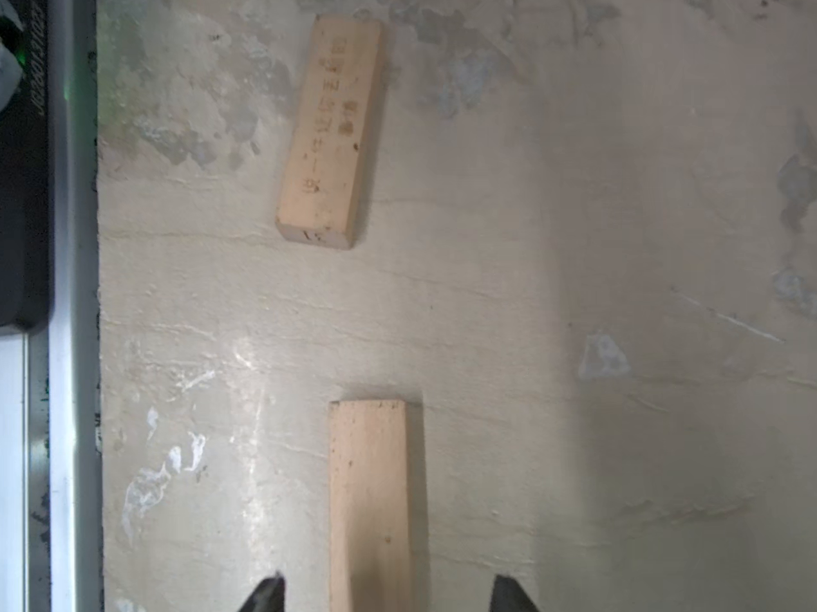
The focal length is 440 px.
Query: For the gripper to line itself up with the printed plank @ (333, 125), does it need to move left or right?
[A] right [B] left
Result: B
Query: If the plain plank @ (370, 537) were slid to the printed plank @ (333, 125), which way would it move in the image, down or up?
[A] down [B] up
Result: B
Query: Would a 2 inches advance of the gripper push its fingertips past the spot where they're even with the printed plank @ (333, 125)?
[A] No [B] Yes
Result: A
